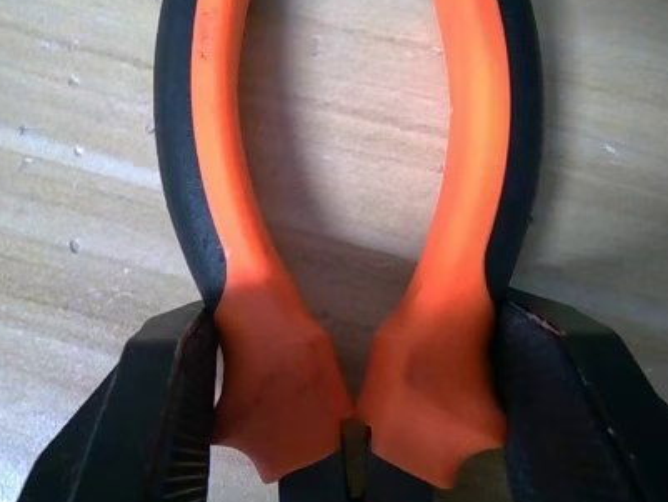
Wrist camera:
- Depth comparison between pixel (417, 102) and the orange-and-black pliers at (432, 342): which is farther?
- Pixel (417, 102) is further.
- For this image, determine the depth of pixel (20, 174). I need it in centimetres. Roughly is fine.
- Its depth is about 11 centimetres.
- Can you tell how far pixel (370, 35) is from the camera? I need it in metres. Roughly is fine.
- 0.11 metres.
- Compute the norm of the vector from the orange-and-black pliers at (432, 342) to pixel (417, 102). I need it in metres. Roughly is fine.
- Around 0.04 metres.
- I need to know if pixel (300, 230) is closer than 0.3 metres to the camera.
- Yes
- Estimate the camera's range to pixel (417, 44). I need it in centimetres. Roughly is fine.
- 11 centimetres or so.
